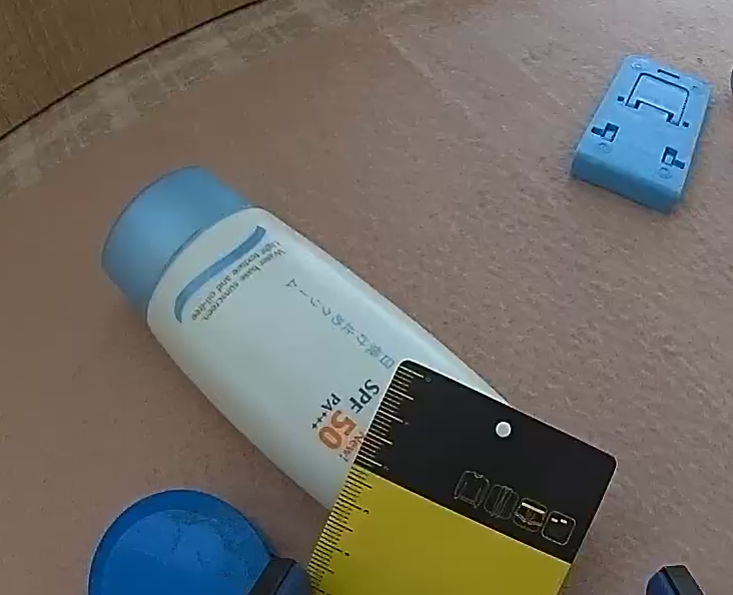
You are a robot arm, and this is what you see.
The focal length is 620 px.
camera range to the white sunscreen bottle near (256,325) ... 14.2cm
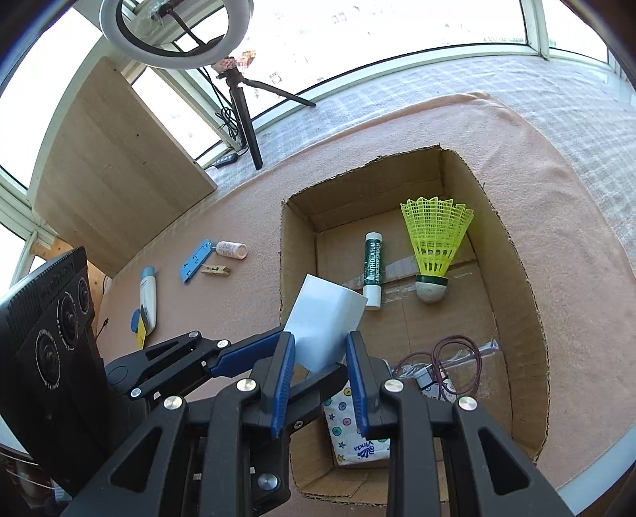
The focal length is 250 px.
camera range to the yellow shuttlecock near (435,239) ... 17.0cm
